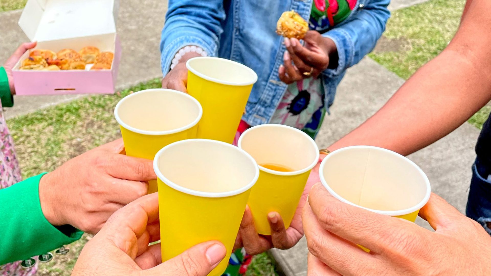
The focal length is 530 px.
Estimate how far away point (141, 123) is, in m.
0.51
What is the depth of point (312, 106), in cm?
74.2
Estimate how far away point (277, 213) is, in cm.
49.6
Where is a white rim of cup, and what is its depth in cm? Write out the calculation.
Location: (374, 210)
Endpoints: (320, 165), (428, 198)
Size in the image = √((428 - 320)² + (198 - 165)²) = 113 px
Physical size ≈ 8.5 cm
Depth = focal length · physical size / size in the image = 530 · 8.5 / 113 = 39.9 cm
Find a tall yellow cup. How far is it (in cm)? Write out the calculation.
Location: (376, 181)
Endpoints: (321, 163), (429, 197)
Size in the image = √((429 - 321)² + (197 - 163)²) = 113 px
Physical size ≈ 9.3 cm
Depth = focal length · physical size / size in the image = 530 · 9.3 / 113 = 43.6 cm
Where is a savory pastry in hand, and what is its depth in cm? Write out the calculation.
Location: (291, 25)
Endpoints: (278, 20), (308, 30)
Size in the image = √((308 - 278)² + (30 - 20)²) = 32 px
Physical size ≈ 3.9 cm
Depth = focal length · physical size / size in the image = 530 · 3.9 / 32 = 64.6 cm
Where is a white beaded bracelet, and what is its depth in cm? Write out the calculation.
Location: (185, 51)
Endpoints: (170, 64), (202, 48)
Size in the image = √((202 - 170)² + (64 - 48)²) = 36 px
Physical size ≈ 4.3 cm
Depth = focal length · physical size / size in the image = 530 · 4.3 / 36 = 63.3 cm
